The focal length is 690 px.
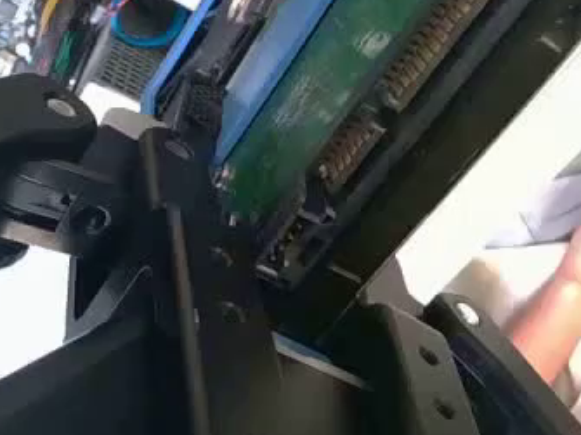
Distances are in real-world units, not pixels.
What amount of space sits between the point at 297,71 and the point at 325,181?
0.96 inches

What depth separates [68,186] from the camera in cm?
10.2

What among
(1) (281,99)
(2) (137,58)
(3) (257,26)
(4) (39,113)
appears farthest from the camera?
(2) (137,58)

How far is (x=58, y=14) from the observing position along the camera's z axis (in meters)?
0.352

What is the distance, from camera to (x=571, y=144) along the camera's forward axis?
1.806ft

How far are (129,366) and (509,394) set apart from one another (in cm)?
6.2

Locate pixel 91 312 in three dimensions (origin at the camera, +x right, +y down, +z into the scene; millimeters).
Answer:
(-31, 15, 105)

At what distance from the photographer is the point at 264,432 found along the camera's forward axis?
0.070 m

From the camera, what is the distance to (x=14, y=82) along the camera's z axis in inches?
4.05

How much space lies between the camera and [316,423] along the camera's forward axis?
0.282ft

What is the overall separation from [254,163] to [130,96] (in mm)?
213

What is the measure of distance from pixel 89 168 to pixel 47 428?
49mm

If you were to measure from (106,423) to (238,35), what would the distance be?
0.328 ft

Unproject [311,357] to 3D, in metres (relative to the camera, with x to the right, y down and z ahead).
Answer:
(0.003, 0.020, 0.098)

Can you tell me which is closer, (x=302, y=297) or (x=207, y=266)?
(x=207, y=266)

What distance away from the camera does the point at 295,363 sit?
94 mm

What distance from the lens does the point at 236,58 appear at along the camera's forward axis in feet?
0.476

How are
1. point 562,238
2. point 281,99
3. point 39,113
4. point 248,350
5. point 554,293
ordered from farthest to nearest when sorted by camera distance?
point 562,238 > point 554,293 > point 281,99 > point 39,113 > point 248,350

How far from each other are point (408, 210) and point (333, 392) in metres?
0.029

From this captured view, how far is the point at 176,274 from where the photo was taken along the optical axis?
0.084 metres

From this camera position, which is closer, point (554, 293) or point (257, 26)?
point (257, 26)

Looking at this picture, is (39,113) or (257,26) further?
(257,26)

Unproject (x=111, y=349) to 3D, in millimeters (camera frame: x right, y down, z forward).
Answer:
(-20, 15, 78)
